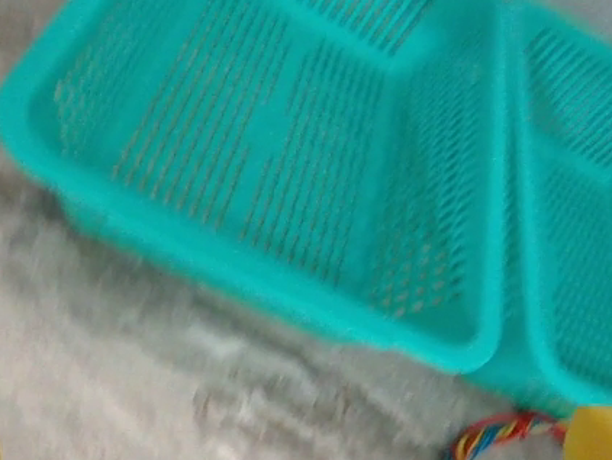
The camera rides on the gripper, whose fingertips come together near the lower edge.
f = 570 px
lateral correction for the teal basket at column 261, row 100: left
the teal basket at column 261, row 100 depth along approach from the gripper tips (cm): 37
